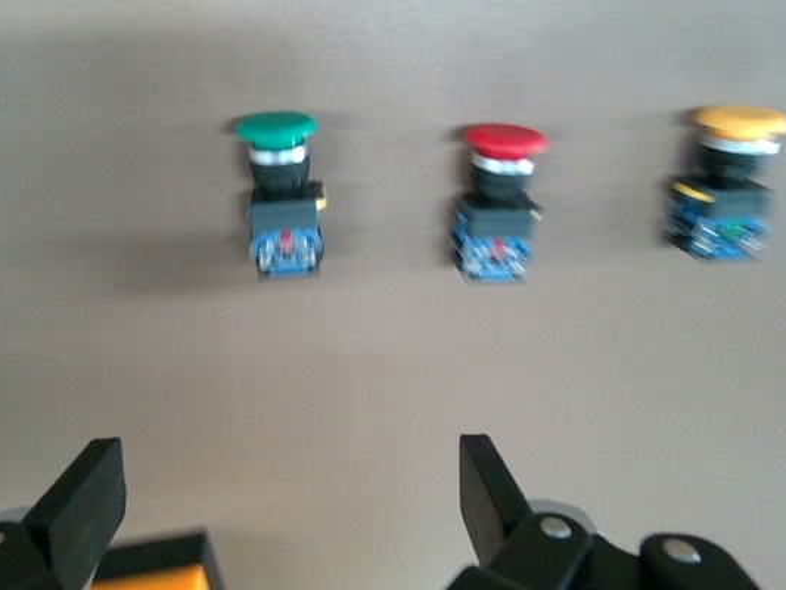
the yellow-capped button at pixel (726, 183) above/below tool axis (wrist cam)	Up: 7.3cm
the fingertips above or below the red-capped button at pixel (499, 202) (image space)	Below
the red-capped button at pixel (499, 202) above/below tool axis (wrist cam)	Up: 6.3cm
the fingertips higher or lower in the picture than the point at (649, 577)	Higher
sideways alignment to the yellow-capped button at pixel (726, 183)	Right: 21.7cm
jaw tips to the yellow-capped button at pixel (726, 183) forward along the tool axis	13.6cm
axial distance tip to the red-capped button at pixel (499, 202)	12.8cm
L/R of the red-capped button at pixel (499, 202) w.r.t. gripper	Right
